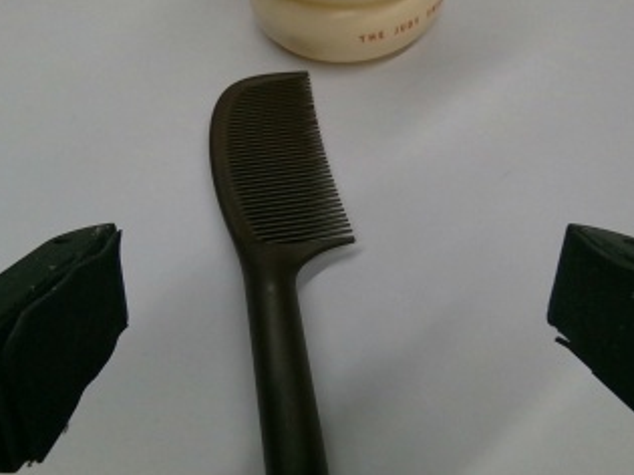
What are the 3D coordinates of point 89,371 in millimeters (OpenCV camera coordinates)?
(-41, 24, 78)

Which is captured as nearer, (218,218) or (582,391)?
(582,391)

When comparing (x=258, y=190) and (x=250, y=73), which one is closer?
(x=258, y=190)

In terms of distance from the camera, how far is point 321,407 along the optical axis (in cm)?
14.9

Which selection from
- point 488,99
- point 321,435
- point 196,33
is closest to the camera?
point 321,435

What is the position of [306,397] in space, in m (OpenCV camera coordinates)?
(-0.003, 0.051, 0.140)

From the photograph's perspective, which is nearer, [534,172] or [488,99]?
[534,172]

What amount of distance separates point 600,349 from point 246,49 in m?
0.220

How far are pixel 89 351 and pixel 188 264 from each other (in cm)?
9.9

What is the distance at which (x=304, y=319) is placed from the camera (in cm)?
16.4

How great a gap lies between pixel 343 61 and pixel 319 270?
0.111 metres

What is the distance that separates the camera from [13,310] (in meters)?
0.062

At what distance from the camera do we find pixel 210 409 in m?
0.150

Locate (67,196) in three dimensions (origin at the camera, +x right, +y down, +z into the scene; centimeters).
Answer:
(-11.4, -1.9, 19.5)

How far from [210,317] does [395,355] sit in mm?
70

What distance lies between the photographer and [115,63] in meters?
0.236

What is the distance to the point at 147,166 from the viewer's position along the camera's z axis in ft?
0.659

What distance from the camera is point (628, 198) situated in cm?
18.3

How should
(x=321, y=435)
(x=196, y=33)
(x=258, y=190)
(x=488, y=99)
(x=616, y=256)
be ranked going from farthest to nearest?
(x=196, y=33)
(x=488, y=99)
(x=258, y=190)
(x=321, y=435)
(x=616, y=256)

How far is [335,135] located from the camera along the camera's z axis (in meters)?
0.205

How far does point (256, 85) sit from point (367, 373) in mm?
147

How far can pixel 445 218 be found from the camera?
182 millimetres

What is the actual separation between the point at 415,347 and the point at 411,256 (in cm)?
3.6
